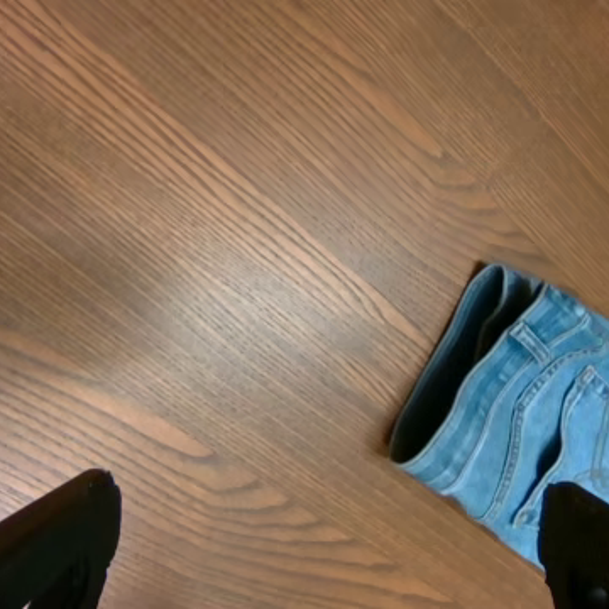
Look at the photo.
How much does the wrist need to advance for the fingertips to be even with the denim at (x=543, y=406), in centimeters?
~31.8 cm

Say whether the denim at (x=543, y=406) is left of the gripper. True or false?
false

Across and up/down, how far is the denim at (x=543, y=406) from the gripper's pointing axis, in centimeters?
right: 18.2 cm; down: 21.5 cm

